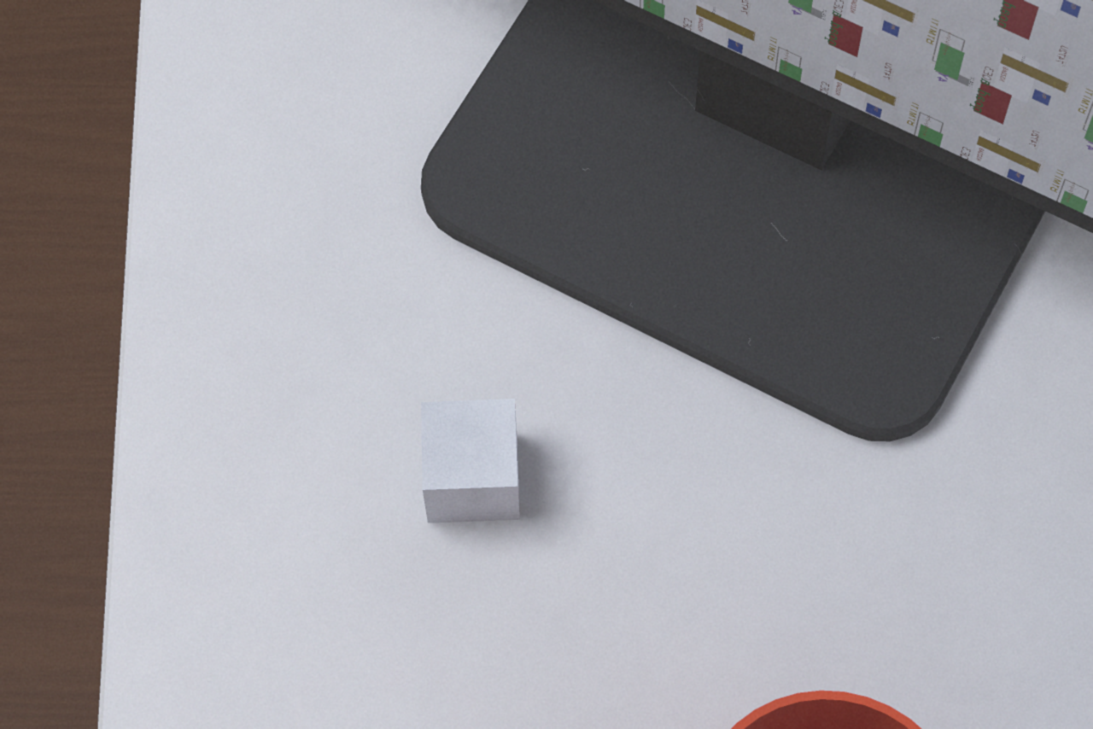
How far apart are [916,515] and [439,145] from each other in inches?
9.16

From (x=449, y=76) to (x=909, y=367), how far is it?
8.61 inches

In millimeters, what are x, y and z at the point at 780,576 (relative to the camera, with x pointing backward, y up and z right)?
(-928, -77, 85)

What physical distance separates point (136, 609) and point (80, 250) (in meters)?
1.063

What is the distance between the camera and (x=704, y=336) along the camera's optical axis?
0.956 metres

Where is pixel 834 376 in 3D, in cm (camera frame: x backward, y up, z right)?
(-94.9, -0.5, 10.7)

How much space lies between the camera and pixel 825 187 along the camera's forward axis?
3.219 feet

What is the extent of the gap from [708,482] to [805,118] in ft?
0.465

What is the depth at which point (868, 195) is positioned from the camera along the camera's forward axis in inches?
38.56

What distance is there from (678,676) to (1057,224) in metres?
0.235

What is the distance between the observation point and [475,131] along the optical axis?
3.259 ft

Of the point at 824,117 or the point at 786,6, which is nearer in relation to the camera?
the point at 786,6

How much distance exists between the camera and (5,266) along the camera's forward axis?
1.949m

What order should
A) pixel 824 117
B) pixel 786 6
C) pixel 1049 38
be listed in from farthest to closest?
pixel 824 117 → pixel 786 6 → pixel 1049 38

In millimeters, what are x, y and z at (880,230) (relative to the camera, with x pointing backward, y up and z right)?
(-973, 51, 128)

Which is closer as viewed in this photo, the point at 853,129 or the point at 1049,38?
the point at 1049,38

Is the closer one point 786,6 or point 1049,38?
point 1049,38

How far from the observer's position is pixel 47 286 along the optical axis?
6.372 ft

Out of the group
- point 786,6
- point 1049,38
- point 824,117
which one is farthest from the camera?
point 824,117

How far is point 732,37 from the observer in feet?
2.996

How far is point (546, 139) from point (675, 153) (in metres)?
0.050

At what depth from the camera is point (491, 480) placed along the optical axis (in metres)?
0.909

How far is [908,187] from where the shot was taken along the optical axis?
98.1 centimetres
